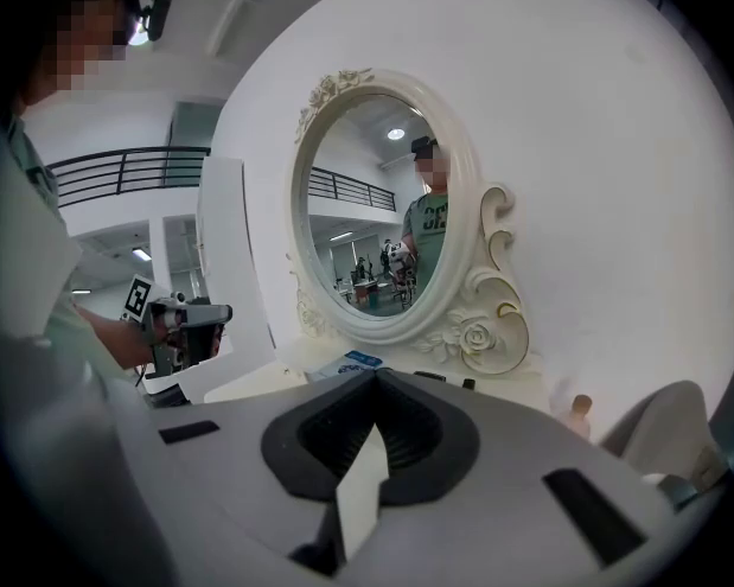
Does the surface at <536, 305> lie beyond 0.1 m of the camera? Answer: yep
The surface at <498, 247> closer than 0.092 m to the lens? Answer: nope
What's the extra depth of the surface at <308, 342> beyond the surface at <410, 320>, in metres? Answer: 0.29
